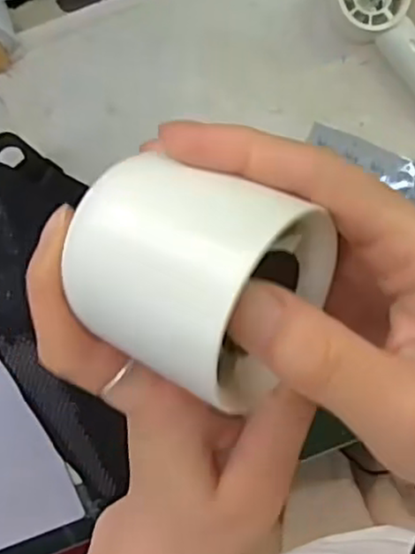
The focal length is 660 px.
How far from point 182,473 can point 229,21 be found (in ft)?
1.469

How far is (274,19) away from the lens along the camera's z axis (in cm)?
55.5

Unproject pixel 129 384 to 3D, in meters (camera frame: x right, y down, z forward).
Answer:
(-0.022, 0.031, 0.194)

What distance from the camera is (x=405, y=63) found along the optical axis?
1.676 ft

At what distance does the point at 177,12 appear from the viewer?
1.859 feet

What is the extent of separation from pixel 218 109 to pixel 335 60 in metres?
0.106

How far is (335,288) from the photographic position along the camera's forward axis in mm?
204

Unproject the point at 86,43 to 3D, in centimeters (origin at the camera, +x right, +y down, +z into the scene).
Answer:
(-9.7, -19.4, 57.9)

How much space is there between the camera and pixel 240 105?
0.561 m

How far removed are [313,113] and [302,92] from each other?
19 millimetres

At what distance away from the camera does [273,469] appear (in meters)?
0.209

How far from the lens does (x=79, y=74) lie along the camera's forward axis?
0.578 metres

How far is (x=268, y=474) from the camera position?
0.683 ft

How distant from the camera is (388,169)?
21.72 inches

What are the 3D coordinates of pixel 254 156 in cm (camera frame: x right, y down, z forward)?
(1.3, -3.0, 16.7)
